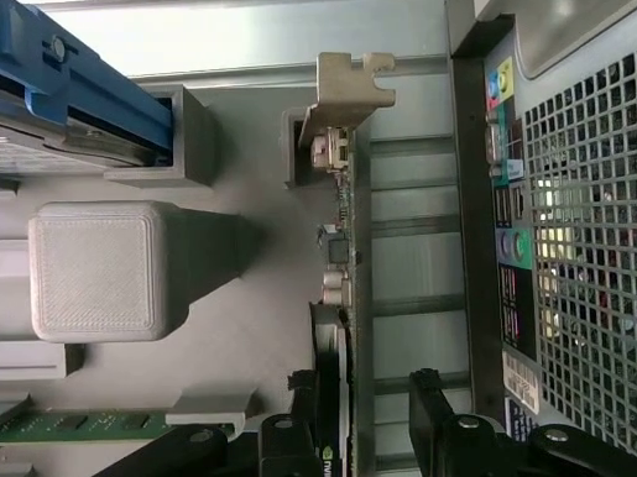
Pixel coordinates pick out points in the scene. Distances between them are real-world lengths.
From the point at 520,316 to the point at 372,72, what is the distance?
133 mm

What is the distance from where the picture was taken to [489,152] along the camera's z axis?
21.4cm

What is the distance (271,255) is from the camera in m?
0.240

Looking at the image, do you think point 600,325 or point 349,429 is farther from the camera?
point 349,429

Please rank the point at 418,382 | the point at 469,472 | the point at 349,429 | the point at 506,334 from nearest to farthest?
the point at 469,472 < the point at 418,382 < the point at 349,429 < the point at 506,334

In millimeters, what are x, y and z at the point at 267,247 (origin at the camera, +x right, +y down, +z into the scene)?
(-25, 5, 240)

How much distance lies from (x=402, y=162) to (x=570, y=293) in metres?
0.109

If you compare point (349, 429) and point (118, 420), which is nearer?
point (349, 429)

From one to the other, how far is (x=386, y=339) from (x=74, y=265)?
175 mm

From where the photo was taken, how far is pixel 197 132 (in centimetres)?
21.4

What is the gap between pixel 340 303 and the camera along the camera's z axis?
168 mm

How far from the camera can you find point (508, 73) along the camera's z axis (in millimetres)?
194

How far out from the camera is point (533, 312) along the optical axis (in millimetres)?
189

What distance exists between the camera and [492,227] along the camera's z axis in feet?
0.727

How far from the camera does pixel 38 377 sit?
0.759ft

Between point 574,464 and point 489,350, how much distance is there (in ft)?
0.465

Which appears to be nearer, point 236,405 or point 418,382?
point 418,382

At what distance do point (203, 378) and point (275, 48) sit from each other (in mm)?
167

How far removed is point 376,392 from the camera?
24.6 centimetres

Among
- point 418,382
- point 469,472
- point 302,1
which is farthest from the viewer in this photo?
point 302,1

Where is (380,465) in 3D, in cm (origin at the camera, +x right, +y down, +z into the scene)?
(3.2, 11.6, 24.7)

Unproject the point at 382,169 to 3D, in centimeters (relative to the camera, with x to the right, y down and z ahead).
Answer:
(3.2, -3.4, 24.3)

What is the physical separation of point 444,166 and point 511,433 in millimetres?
132
